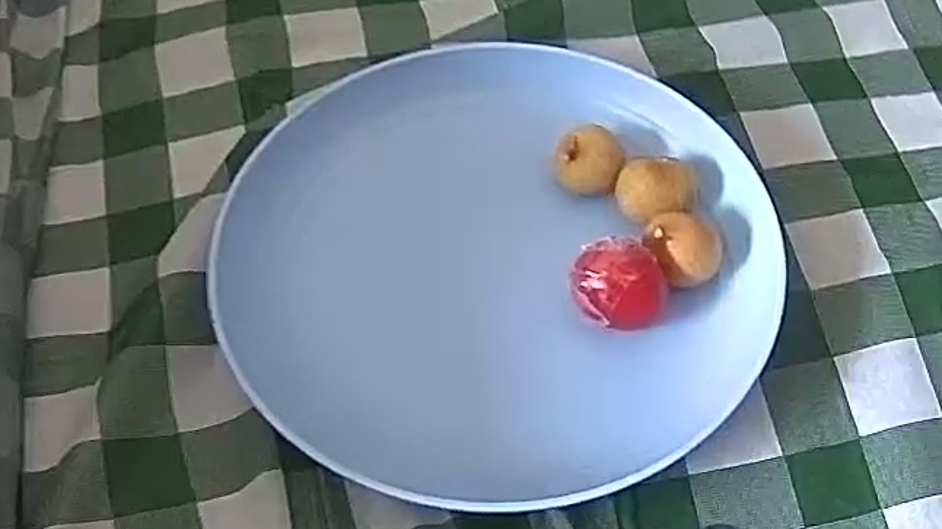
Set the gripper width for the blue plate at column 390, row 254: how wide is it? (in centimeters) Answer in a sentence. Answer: The width across the blue plate at column 390, row 254 works out to 18.9 cm.
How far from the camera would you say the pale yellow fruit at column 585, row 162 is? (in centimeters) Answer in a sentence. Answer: The distance from the camera to the pale yellow fruit at column 585, row 162 is 37.4 cm.
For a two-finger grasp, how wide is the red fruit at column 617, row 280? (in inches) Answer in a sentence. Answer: The span of the red fruit at column 617, row 280 from edge to edge is 1.2 in.
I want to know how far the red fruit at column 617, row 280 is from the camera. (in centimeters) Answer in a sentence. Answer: The red fruit at column 617, row 280 appears at a camera distance of 33.5 cm.
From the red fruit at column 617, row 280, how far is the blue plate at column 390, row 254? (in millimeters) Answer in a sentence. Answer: The segment joining the red fruit at column 617, row 280 and the blue plate at column 390, row 254 has a length of 83 mm.
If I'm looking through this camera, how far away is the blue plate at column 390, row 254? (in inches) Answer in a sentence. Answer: From where the picture was taken, the blue plate at column 390, row 254 is about 14.9 in away.
